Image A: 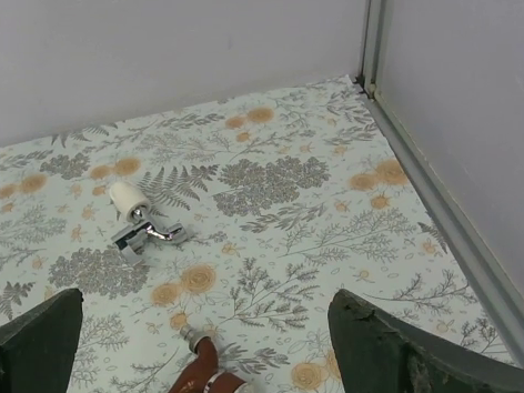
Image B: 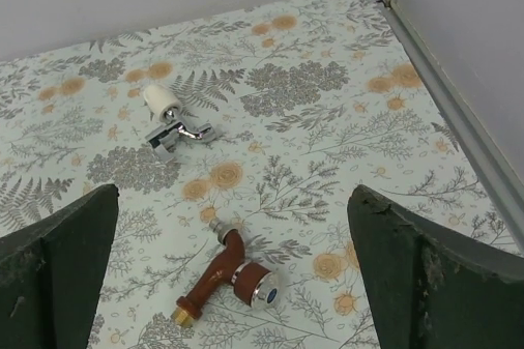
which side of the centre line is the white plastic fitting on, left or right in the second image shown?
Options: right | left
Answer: left
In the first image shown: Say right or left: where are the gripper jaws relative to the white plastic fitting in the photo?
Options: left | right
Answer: right
